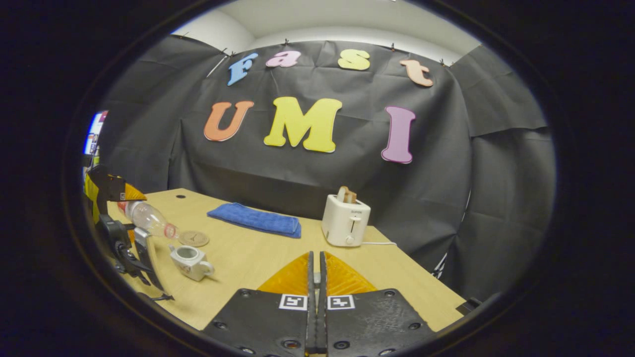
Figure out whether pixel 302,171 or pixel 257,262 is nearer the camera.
pixel 257,262
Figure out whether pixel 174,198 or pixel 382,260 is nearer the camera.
pixel 382,260
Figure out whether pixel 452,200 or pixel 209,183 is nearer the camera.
pixel 452,200
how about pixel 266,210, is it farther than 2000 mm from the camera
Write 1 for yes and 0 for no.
0
